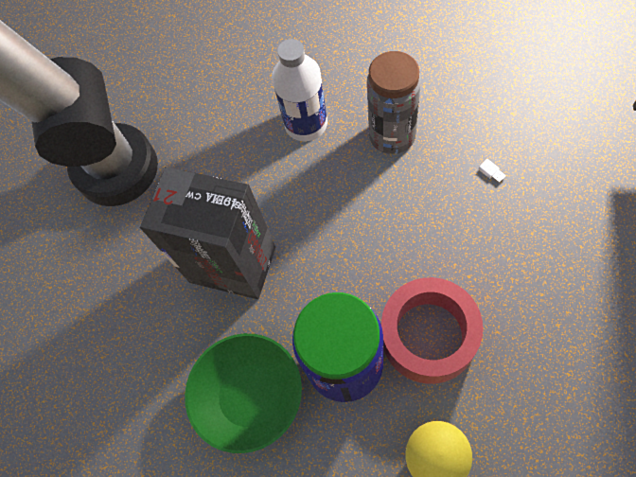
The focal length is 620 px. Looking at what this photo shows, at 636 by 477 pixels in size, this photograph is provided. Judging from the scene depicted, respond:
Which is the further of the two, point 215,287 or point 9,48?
point 215,287

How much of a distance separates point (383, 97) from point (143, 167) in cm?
32.0

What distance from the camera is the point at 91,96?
0.69 metres

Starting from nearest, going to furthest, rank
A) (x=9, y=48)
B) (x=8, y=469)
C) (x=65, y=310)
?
(x=9, y=48), (x=8, y=469), (x=65, y=310)

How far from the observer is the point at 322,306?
589 mm

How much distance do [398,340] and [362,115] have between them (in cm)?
32.6

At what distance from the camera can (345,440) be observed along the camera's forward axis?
0.68 meters

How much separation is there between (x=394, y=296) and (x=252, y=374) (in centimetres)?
18.6

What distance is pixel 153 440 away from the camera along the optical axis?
0.70 metres

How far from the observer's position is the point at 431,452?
1.974 ft

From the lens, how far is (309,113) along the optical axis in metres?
0.77

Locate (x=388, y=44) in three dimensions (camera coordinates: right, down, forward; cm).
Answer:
(10.1, -27.6, 87.9)

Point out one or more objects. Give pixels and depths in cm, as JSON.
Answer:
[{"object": "USB stick", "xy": [491, 170], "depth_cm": 77.7}, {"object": "jar", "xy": [393, 101], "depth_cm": 70.0}, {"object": "bowl", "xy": [243, 393], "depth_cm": 70.5}]

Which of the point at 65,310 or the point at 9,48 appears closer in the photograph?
the point at 9,48

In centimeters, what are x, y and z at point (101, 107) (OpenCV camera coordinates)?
(-24.0, -14.6, 69.8)

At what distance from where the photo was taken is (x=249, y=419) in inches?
27.29

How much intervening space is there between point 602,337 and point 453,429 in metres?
0.21

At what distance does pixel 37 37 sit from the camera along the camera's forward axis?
3.101 feet
